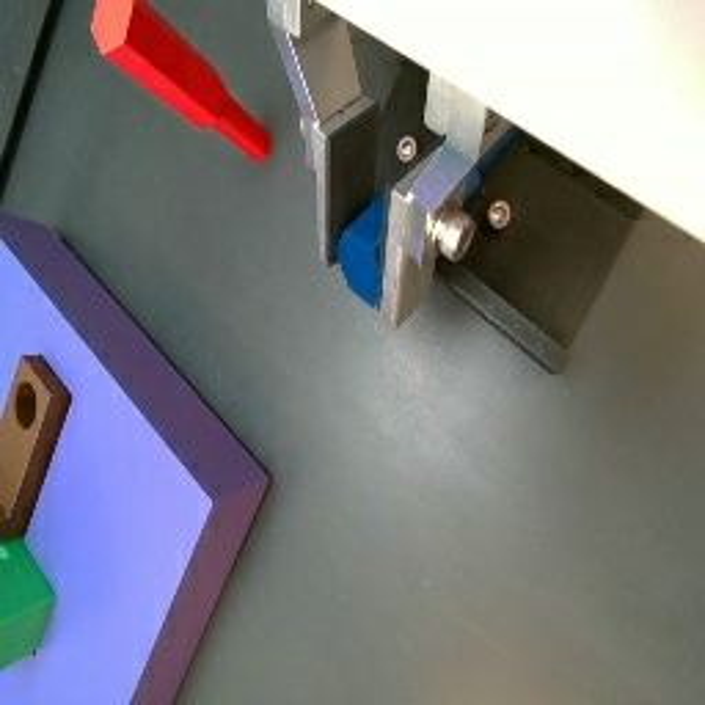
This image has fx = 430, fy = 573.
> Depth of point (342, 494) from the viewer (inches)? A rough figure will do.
9
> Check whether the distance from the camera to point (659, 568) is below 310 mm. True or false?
true
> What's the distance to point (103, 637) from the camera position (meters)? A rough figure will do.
0.22
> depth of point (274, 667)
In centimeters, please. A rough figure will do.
24
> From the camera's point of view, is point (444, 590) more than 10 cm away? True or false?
true
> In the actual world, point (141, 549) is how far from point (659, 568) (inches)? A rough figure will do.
9
